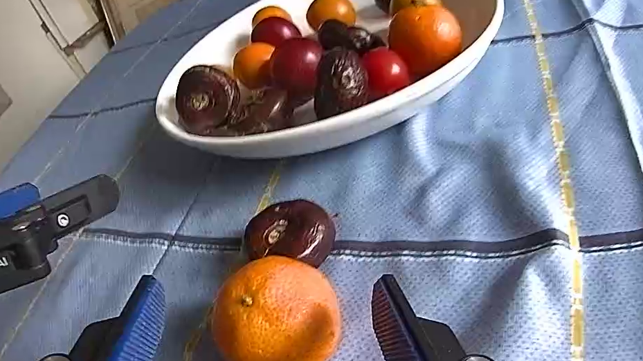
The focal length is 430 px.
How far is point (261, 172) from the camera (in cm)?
25.4
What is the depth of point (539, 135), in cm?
17.8
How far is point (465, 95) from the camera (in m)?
0.22
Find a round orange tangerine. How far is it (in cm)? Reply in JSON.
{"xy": [275, 316], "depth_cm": 13.4}
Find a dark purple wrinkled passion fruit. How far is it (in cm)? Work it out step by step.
Pixel: (289, 231)
Edges: (245, 227), (335, 235)
Size in pixels = sqrt((335 - 245)**2 + (235 - 227)**2) = 90 px
Physical size ~ 4.1 cm
Distance = focal length * physical size / size in pixels = 430 * 4.1 / 90 = 19.6 cm
